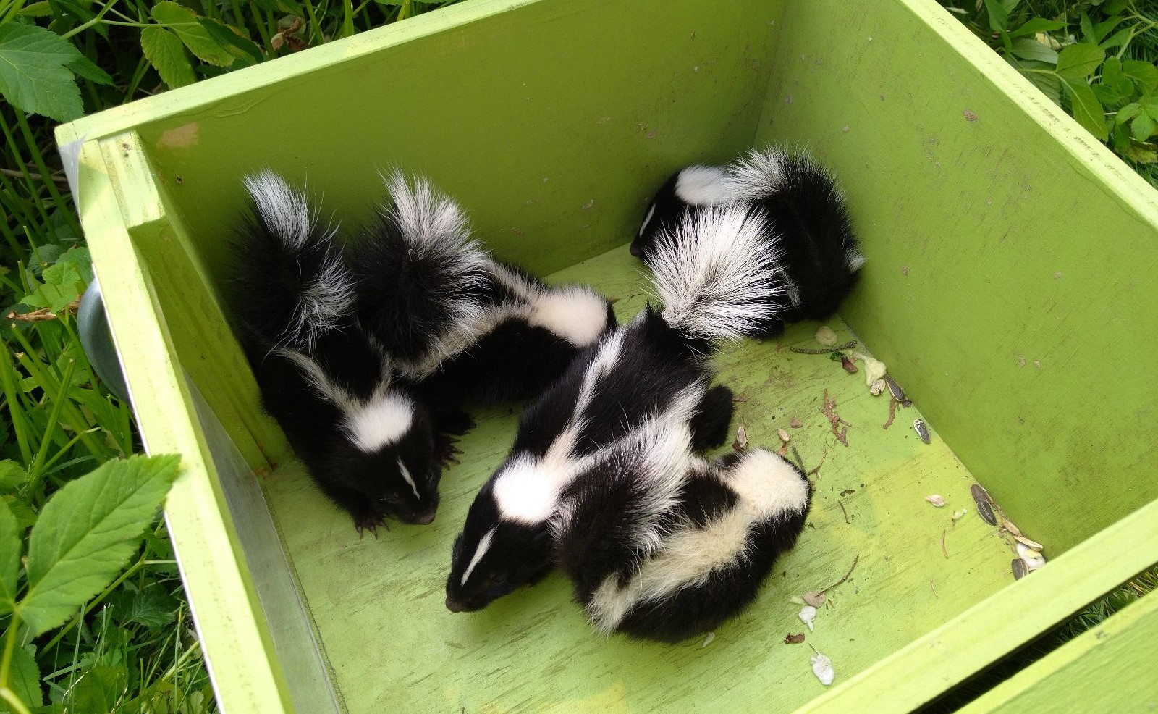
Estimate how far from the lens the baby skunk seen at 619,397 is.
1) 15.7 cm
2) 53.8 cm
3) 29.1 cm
2
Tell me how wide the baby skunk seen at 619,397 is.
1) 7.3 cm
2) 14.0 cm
1
